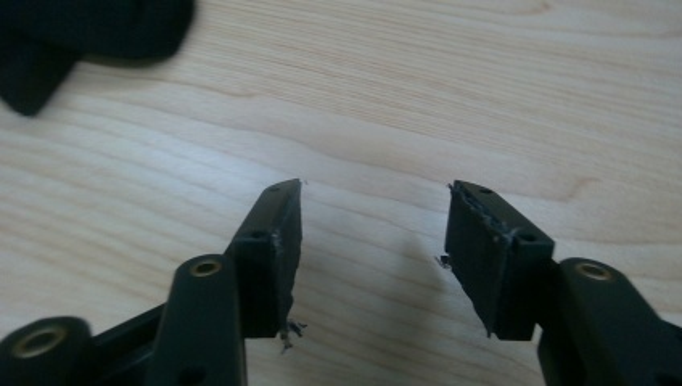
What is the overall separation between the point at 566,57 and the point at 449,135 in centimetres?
7.6

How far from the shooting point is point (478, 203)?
0.269ft

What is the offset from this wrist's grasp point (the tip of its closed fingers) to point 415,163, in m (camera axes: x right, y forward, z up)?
(0.020, 0.020, 0.018)

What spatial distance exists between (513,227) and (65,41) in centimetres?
17.2

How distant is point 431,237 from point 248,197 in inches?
2.57

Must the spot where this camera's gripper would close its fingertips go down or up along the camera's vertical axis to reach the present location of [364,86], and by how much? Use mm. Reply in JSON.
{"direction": "up", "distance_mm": 51}

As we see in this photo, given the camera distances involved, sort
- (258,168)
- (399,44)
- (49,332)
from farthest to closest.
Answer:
(399,44), (258,168), (49,332)

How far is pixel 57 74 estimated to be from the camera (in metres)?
0.138

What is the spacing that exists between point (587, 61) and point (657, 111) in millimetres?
35

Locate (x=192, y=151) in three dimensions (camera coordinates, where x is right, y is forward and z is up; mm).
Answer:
(-55, 130, 15)

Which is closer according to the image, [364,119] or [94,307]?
[94,307]

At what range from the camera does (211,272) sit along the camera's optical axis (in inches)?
2.55

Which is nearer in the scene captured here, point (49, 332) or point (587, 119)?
point (49, 332)

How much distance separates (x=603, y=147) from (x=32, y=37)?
22.9 centimetres

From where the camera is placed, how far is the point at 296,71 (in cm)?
14.8

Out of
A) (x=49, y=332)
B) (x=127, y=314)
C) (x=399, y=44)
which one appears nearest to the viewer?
(x=49, y=332)

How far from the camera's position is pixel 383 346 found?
105mm

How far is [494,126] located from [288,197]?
0.320ft

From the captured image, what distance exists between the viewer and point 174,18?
150 mm

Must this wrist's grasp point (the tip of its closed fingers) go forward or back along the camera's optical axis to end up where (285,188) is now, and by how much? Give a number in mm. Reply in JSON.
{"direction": "back", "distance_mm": 23}

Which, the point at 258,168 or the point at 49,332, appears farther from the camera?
the point at 258,168

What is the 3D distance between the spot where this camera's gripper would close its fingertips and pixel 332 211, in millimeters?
15

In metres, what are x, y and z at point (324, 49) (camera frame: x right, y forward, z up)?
(-0.007, 0.154, 0.064)

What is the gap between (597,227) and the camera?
0.125 m

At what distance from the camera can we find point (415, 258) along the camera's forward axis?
117mm

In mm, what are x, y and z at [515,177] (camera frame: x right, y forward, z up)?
(66, 132, 6)

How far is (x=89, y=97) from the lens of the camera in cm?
13.8
